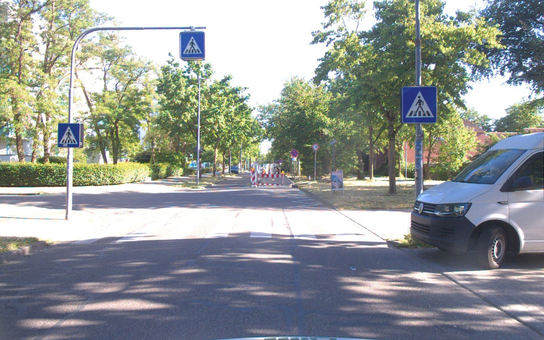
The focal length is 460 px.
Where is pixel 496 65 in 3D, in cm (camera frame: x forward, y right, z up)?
(2223, 1070, 470)

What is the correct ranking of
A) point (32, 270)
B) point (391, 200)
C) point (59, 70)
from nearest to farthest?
point (32, 270) < point (391, 200) < point (59, 70)

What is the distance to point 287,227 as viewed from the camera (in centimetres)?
1171

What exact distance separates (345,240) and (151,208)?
996 cm

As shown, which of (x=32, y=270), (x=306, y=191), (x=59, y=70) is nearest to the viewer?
(x=32, y=270)

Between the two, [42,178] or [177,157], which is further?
[177,157]

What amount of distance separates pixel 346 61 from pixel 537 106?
79.1 ft

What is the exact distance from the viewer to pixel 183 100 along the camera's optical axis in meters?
43.2

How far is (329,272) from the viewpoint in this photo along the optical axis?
6.61 meters

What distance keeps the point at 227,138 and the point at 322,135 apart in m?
19.4

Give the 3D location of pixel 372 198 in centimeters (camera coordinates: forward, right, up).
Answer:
(1929, 403, -127)

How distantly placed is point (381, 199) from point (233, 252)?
11990 millimetres

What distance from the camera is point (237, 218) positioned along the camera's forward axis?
1330 cm

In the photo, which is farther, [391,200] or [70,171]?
[70,171]

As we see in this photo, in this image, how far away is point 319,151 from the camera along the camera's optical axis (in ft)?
143

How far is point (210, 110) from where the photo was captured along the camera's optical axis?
141 feet

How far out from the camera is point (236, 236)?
32.5 feet

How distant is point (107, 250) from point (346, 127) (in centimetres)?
3595

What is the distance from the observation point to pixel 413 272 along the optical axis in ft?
22.3

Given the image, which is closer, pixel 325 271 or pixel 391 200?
pixel 325 271

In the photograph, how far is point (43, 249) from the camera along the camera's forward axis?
9392 mm

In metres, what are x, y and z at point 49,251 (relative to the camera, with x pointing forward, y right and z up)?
(9.23, -4.58, -1.62)

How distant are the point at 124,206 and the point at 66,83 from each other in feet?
109
